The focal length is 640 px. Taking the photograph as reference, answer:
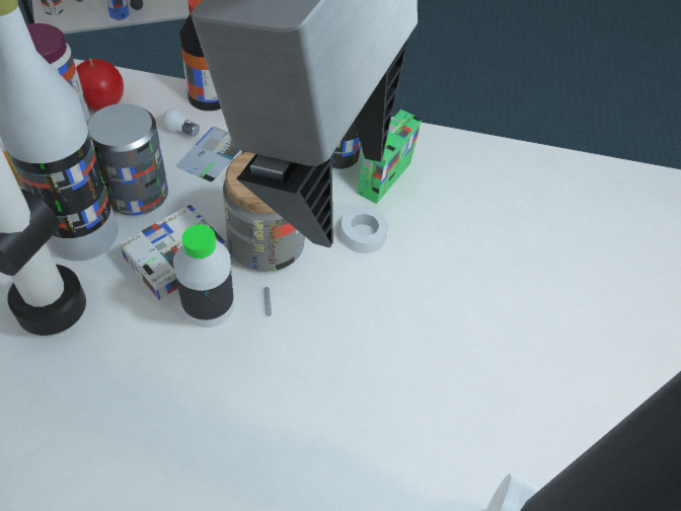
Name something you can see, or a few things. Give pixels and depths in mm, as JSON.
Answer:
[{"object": "bottle", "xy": [204, 278], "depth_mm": 592}, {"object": "can", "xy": [129, 158], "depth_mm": 661}, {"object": "card", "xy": [209, 155], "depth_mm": 804}]

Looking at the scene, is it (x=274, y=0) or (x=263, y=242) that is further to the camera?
(x=263, y=242)

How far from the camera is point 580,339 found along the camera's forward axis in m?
0.690

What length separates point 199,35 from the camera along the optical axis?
0.219m

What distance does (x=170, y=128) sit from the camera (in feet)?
2.654

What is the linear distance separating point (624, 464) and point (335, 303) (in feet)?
1.371

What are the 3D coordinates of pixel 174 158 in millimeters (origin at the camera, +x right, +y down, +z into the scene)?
(-208, -122, 797)

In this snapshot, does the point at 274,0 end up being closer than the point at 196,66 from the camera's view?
Yes

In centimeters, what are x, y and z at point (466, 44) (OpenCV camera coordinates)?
(43.4, -72.9, 222.0)

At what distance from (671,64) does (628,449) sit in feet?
7.630

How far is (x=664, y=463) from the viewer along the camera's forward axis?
268 millimetres

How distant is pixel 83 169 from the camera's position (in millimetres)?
607

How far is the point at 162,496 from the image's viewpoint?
0.554m

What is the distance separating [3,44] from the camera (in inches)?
19.63

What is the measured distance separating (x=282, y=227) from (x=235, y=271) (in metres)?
0.093

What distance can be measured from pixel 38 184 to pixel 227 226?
0.188 m

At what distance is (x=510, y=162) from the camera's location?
84.4 centimetres

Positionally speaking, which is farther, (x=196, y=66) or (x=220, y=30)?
(x=196, y=66)
